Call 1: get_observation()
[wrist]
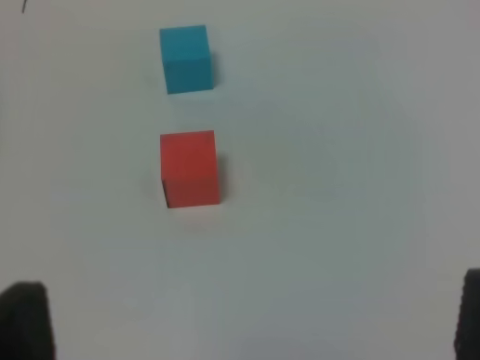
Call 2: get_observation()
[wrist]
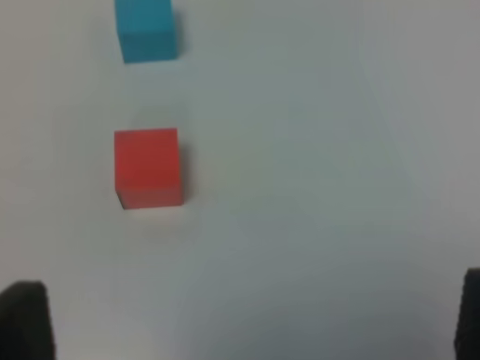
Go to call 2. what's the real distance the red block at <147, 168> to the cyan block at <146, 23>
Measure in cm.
about 11.0 cm
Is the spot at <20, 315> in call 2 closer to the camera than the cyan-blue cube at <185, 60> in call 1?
yes
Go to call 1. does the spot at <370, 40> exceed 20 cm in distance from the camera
yes
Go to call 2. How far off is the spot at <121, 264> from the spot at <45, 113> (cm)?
about 12.4 cm
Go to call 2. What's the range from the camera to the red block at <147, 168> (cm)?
about 33.3 cm
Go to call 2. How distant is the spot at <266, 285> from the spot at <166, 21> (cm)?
about 18.8 cm
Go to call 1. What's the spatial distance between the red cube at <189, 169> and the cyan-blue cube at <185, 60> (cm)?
about 11.4 cm
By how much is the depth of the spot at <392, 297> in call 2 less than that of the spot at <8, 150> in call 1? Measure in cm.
10.5 cm
